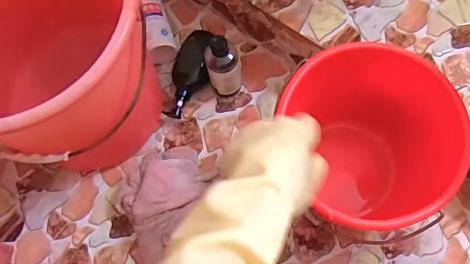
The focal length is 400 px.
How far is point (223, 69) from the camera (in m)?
0.712
